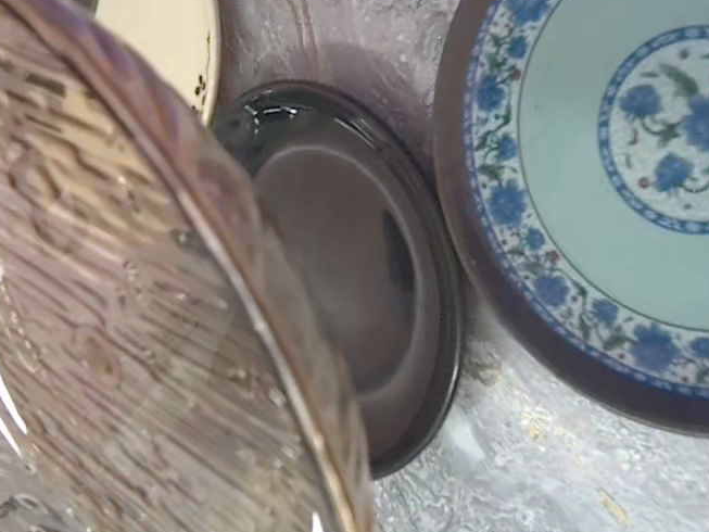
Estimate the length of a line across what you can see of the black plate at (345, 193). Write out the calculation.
Actual size ≈ 12.9 cm
Opposite edges: (286, 82), (442, 416)
Apparent size = √((442 - 286)² + (416 - 82)²) = 369 px
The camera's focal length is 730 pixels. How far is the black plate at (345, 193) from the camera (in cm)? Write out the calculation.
Depth = focal length · actual size / apparent size = 730 · 12.9 / 369 = 25.5 cm
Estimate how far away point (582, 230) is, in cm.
23.2
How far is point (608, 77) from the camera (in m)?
0.220
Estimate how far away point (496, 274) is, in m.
0.241
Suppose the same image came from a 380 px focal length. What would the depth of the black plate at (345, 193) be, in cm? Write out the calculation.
Depth = focal length · actual size / apparent size = 380 · 12.9 / 369 = 13.3 cm
